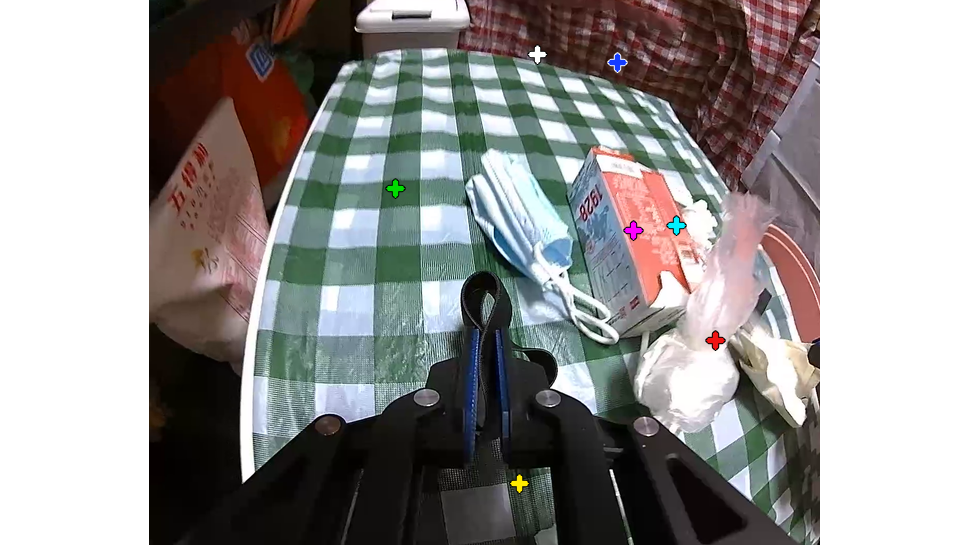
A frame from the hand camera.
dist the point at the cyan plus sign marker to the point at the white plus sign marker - 25.2 inches
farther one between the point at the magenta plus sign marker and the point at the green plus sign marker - the point at the green plus sign marker
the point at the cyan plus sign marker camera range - 7.7 inches
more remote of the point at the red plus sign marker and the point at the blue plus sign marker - the point at the blue plus sign marker
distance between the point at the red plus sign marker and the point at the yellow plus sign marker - 4.5 inches
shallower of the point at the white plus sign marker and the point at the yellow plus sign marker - the point at the yellow plus sign marker
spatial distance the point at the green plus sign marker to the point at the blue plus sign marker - 24.6 inches
